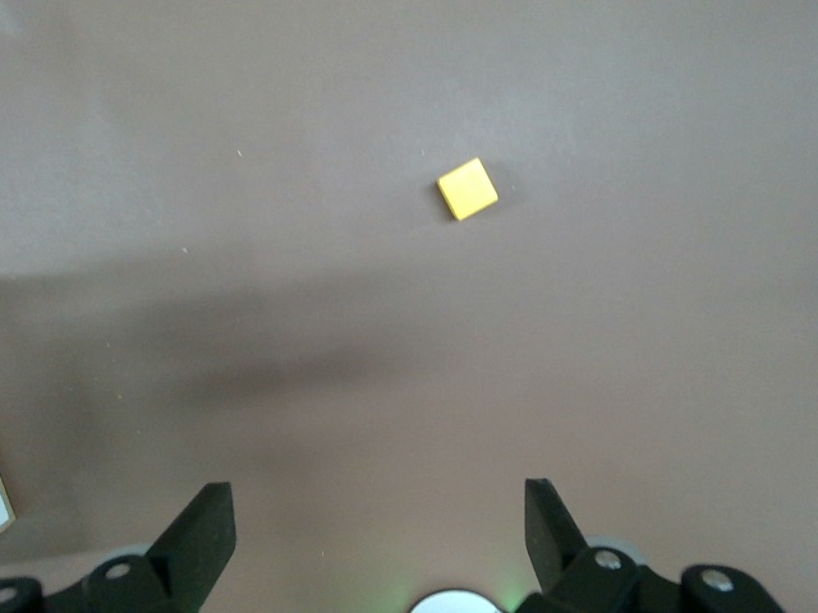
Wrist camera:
Gripper-view vertical move to the yellow cube located at <467, 188> - up
the yellow cube located at <467, 188> range from camera - 55 centimetres
hand lateral shift for the yellow cube located at <467, 188> - right: 8 centimetres
